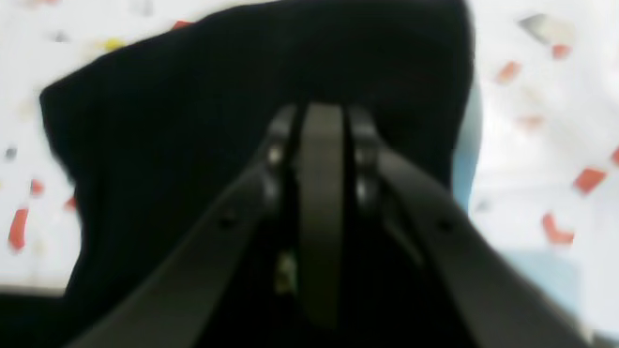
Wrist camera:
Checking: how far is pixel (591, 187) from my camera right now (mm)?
Estimated at 157 mm.
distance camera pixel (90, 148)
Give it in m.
Looks like 0.197 m.
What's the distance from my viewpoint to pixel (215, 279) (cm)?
I'd say 7.4 cm.
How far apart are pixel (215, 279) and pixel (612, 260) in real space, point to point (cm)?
Straight line: 13.5 cm.
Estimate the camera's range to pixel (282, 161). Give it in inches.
About 4.0 in.
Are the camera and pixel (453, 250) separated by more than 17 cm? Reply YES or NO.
NO
